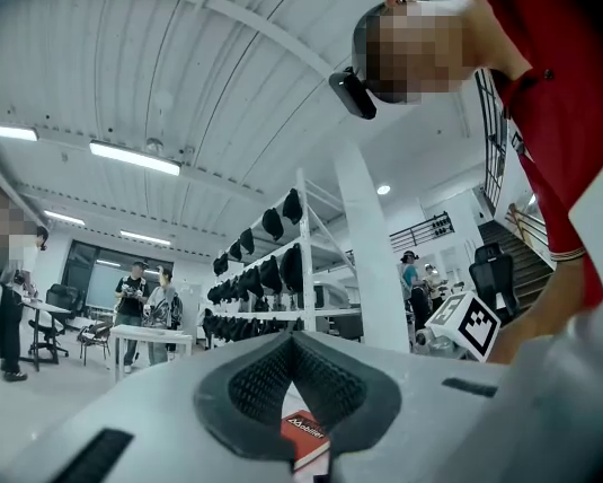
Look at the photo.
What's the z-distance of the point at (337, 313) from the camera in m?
1.01
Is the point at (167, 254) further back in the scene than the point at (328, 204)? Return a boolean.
True
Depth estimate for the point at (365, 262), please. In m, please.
1.19
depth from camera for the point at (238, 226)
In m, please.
3.79
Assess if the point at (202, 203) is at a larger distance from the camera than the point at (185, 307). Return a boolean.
False
